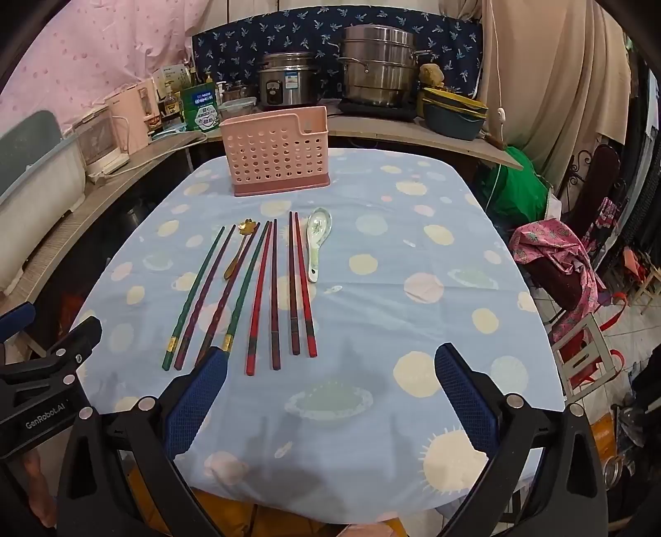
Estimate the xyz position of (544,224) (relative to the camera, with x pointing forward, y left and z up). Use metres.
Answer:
(0.726, -0.825, 0.205)

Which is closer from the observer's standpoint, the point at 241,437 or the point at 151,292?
the point at 241,437

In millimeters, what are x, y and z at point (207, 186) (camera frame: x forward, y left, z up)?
(492, 276, 200)

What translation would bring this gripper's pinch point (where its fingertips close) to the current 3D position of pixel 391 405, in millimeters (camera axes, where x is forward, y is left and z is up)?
(71, -51, -75)

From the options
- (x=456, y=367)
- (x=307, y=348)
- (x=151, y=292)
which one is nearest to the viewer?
(x=456, y=367)

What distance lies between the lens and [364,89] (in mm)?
708

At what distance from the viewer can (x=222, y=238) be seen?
0.363m

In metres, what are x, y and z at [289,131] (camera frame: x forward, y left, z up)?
(0.373, 0.071, 0.243)

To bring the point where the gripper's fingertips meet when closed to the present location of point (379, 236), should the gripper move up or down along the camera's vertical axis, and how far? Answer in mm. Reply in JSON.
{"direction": "up", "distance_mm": 94}

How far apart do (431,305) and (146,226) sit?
50.9cm

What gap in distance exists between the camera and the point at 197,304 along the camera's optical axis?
10.90 inches

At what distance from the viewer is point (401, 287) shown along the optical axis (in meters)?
0.289

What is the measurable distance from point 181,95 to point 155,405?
0.957m

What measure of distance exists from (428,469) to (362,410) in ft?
0.267

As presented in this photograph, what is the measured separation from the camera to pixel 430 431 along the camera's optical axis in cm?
18.0

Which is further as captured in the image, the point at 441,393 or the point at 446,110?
the point at 446,110

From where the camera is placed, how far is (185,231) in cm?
37.9

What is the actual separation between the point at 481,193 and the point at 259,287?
93.6 centimetres

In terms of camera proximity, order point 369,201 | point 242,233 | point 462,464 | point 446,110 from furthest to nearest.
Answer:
1. point 446,110
2. point 369,201
3. point 242,233
4. point 462,464

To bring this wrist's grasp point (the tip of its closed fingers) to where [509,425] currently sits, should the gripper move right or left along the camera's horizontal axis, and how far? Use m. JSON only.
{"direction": "right", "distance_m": 0.053}

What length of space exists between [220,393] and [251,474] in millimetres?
81

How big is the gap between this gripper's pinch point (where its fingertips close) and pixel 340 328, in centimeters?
12.9

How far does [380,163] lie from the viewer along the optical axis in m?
0.543

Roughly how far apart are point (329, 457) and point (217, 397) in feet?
0.374

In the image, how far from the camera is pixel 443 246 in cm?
33.9

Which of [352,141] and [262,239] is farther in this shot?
[352,141]

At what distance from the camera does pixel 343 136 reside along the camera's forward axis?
65.9 cm
